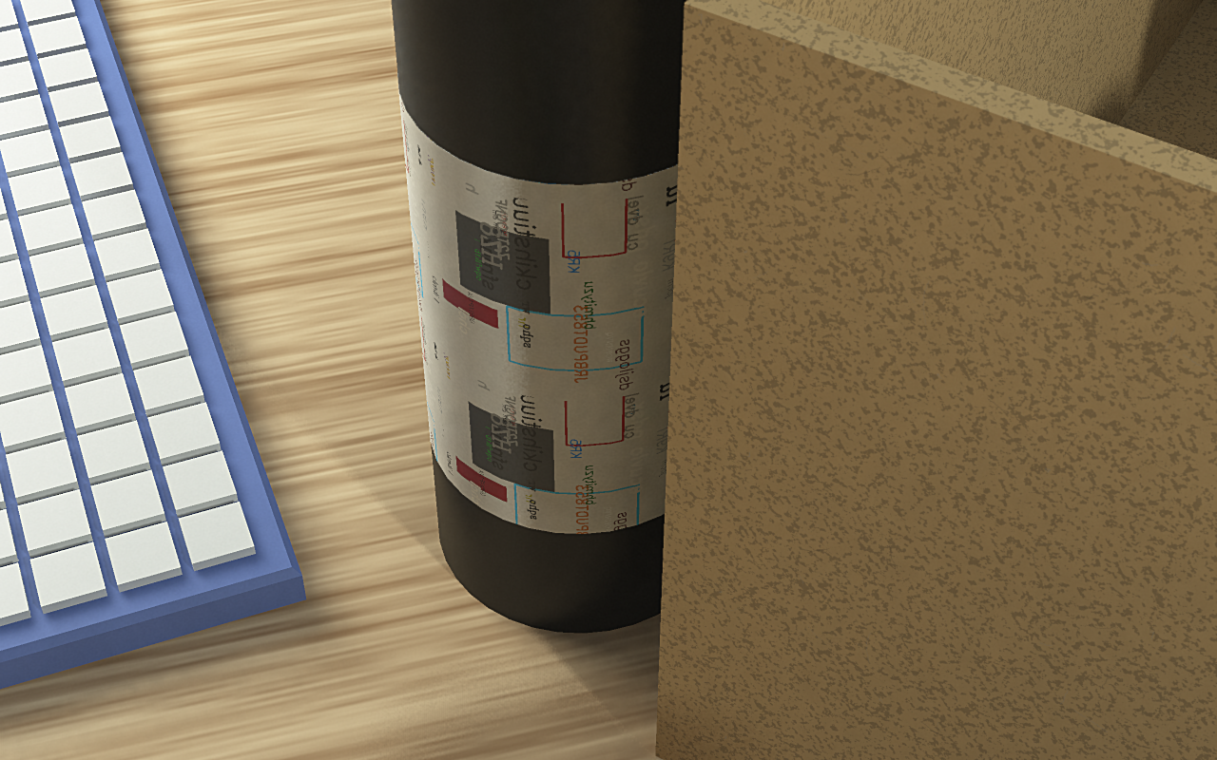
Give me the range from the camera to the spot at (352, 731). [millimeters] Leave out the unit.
484
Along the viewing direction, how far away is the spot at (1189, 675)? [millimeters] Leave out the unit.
359
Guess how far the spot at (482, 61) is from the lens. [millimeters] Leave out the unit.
380
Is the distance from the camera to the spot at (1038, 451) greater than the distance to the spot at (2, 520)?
No.
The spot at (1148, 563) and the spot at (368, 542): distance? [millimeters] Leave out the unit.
240
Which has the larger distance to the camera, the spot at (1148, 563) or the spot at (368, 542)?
spot at (368, 542)
